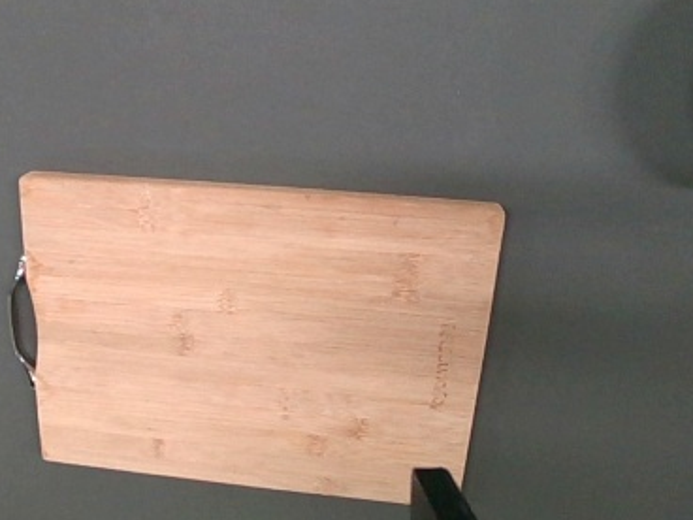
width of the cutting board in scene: 33 cm.
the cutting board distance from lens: 52 cm.
